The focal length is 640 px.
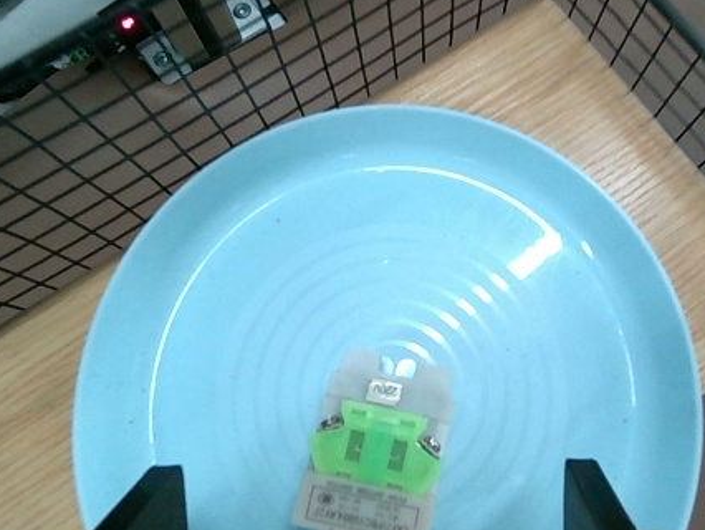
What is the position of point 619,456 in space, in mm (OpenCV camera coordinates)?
(85, 61, 198)

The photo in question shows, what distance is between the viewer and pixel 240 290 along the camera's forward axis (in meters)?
0.220

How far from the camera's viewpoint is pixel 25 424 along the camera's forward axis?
220 millimetres

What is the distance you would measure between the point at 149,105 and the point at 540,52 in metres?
0.285

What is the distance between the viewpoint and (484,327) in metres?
0.214

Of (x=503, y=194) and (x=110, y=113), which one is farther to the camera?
(x=110, y=113)

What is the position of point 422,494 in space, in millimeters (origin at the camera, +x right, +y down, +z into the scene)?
(19, 61, 173)

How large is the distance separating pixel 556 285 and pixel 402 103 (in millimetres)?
88

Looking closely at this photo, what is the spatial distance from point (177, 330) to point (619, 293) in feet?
0.479

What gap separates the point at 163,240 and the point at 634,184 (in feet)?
0.537

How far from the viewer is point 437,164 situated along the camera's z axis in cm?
22.4

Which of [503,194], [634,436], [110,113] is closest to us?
[634,436]

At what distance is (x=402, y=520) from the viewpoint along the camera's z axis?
171 millimetres

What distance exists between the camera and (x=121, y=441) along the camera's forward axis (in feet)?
0.668

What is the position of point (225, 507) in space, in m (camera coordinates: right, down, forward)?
(-0.038, 0.074, 0.205)

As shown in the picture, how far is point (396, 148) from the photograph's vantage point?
224 millimetres

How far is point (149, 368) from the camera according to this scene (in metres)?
0.213

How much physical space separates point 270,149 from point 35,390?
4.32 inches

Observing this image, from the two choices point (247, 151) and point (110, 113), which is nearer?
point (247, 151)

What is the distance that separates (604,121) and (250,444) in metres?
0.168

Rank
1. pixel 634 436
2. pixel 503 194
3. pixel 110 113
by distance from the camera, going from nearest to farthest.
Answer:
pixel 634 436
pixel 503 194
pixel 110 113

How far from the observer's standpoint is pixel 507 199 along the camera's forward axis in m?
0.221
